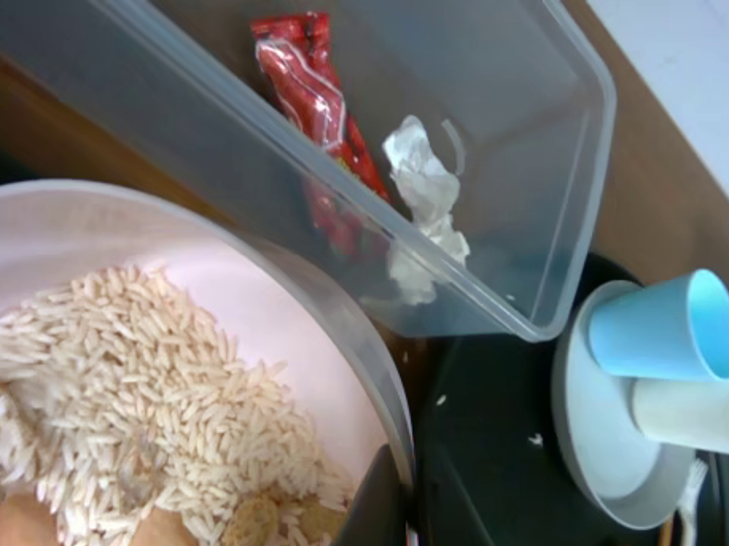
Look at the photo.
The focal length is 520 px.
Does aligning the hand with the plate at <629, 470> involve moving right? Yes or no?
Yes
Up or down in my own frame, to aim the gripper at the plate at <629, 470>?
Down
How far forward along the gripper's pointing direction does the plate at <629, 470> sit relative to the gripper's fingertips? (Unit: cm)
23.1 cm
